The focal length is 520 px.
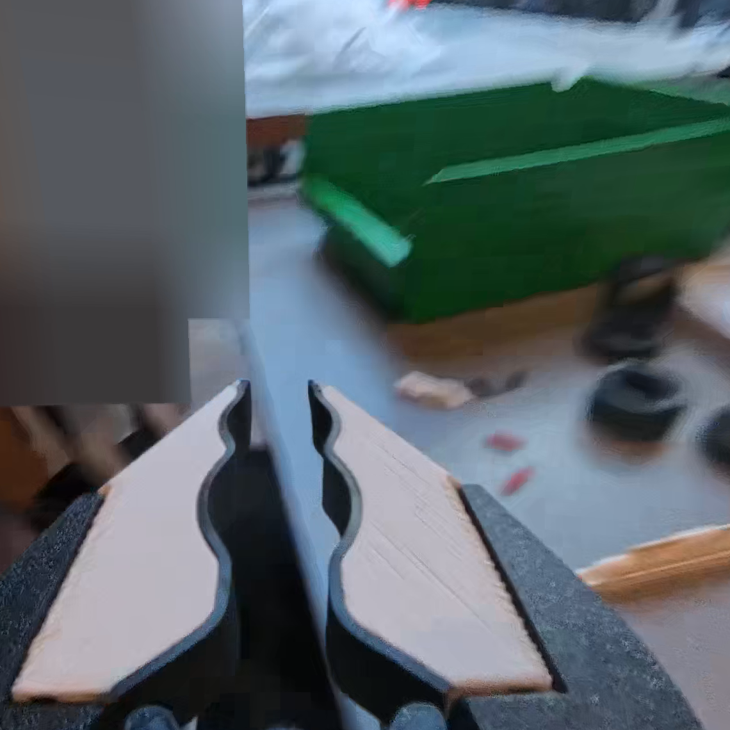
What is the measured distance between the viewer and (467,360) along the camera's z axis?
0.349 metres

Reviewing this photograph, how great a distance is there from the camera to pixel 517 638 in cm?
6.9

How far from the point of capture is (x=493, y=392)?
0.323 metres

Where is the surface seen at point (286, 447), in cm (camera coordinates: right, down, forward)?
(-4.5, 4.7, 27.7)

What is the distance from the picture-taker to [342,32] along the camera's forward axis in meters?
0.746

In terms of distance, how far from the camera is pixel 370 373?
1.104 feet

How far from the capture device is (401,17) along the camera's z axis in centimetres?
80.1

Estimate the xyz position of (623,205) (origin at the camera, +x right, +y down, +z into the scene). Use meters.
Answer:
(0.166, -0.099, 0.395)

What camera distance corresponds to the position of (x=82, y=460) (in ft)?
0.891

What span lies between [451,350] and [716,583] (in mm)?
189

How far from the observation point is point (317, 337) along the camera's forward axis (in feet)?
1.212

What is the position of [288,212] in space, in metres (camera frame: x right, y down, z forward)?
(-0.087, -0.155, 0.571)

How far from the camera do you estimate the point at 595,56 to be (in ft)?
2.784
